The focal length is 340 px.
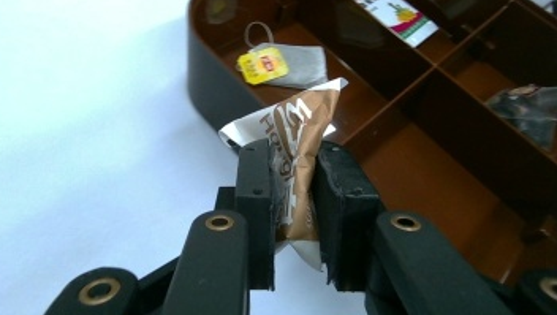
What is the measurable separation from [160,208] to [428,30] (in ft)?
0.913

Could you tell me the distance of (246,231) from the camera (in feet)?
0.220

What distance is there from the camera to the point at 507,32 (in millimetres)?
296

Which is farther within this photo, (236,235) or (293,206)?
(293,206)

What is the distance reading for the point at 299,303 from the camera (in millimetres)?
186

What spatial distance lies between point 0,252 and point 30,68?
0.392 ft

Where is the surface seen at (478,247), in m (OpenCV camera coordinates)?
(0.127, 0.058, 0.226)

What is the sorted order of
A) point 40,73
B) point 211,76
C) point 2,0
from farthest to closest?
point 2,0 → point 40,73 → point 211,76

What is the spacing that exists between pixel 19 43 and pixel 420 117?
11.27 inches

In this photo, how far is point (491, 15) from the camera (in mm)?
298

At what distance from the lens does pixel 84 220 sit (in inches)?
7.03

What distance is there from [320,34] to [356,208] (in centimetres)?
23.4

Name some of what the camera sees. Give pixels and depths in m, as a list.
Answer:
- brown-and-white sachet [299, 146]: 0.095 m

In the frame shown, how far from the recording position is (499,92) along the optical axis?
0.281 metres

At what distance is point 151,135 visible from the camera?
212 mm

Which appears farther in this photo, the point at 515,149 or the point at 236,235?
the point at 515,149

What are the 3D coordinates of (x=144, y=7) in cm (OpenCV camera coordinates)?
(-10.6, -11.9, 26.2)

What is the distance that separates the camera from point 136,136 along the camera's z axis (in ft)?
0.685
